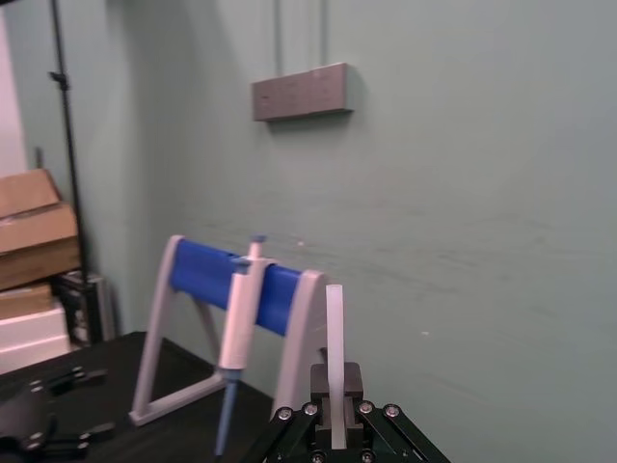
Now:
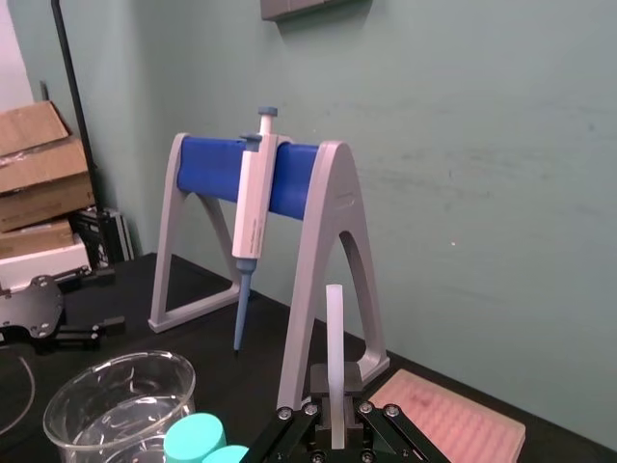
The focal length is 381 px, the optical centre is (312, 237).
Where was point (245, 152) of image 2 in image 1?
[235, 275]
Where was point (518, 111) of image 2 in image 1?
[477, 220]
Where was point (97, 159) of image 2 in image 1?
[84, 224]
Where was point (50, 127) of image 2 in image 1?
[41, 194]
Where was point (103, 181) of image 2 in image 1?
[88, 245]
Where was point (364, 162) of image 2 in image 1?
[343, 252]
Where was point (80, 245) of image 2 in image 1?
[58, 310]
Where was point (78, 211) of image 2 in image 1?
[60, 275]
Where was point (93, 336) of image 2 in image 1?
[83, 445]
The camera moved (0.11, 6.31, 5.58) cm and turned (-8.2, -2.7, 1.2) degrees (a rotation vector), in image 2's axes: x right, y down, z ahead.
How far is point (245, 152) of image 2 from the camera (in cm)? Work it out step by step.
In image 1: (235, 275)
Lens distortion: small
With the camera's turn undone = (235, 275) rotated by (8.2, 2.7, -1.2) degrees = (254, 222)
Disparity in y = 222 - 152 = 70 px
Pixels from centre = 222 - 237 = -15 px
Depth = (focal length * move down - pixels from centre * move ahead) / disparity = (381 * 6.31 - (-15) * 5.58) / 70 = (2404.11 - (-83.7)) / 70 = 2487.81 / 70 = 35.5 cm
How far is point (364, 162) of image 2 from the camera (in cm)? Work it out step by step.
In image 1: (343, 252)
Lens distortion: small
With the camera's turn undone = (343, 252) rotated by (8.2, 2.7, -1.2) degrees = (361, 196)
Disparity in y = 196 - 162 = 34 px
Pixels from centre = 196 - 237 = -41 px
Depth = (focal length * move down - pixels from centre * move ahead) / disparity = (381 * 6.31 - (-41) * 5.58) / 34 = (2404.11 - (-228.78)) / 34 = 2632.89 / 34 = 77.4 cm
